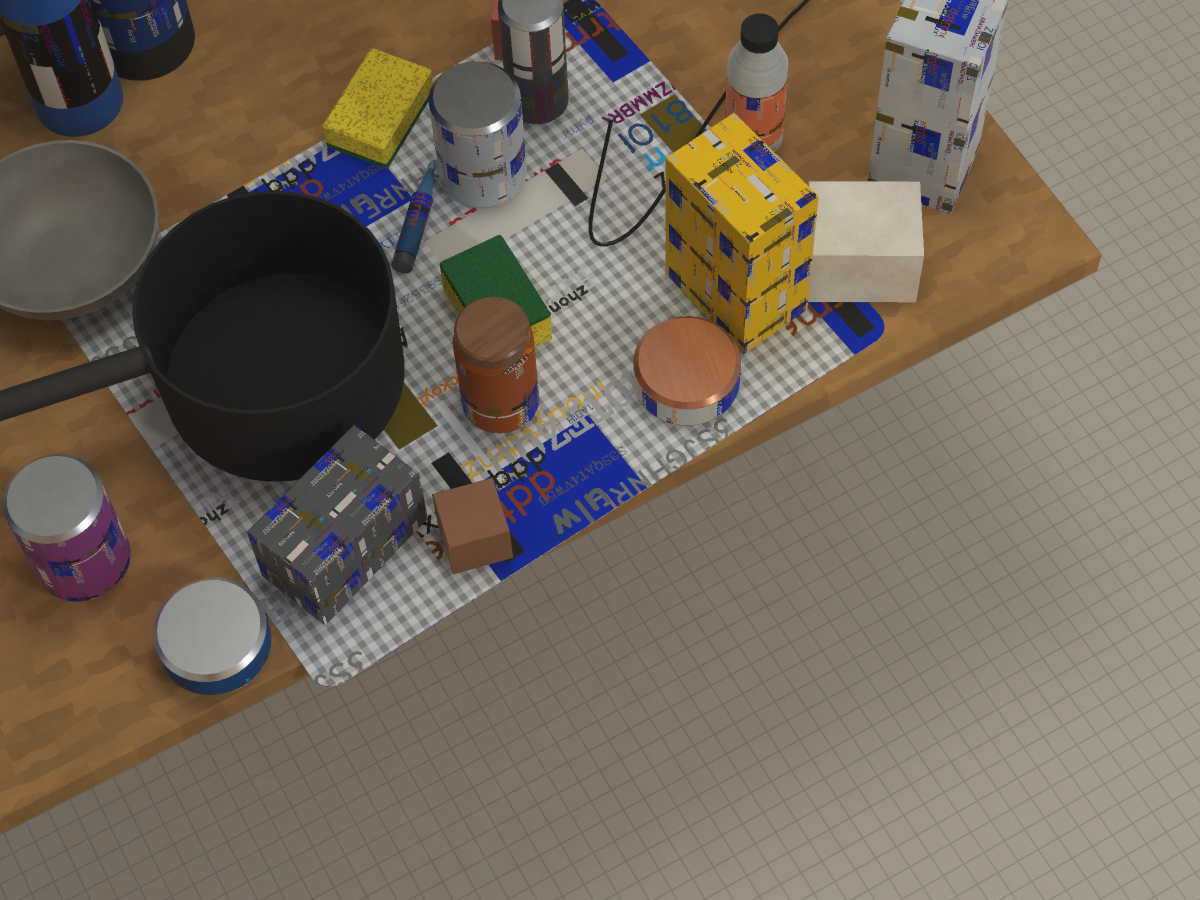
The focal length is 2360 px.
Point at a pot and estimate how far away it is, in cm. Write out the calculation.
Location: (257, 335)
Endpoints: (188, 445), (247, 193)
Apparent size = sqrt((247 - 188)**2 + (445 - 193)**2) = 259 px
Physical size ~ 20.3 cm
Depth = focal length * physical size / apparent size = 2360 * 20.3 / 259 = 185.0 cm
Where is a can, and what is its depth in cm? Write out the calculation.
Location: (67, 527)
Endpoints: (22, 550), (112, 505)
Apparent size = sqrt((112 - 22)**2 + (550 - 505)**2) = 101 px
Physical size ~ 7.3 cm
Depth = focal length * physical size / apparent size = 2360 * 7.3 / 101 = 170.6 cm
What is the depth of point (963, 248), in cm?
194.4
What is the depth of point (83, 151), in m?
1.955
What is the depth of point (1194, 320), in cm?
260.6
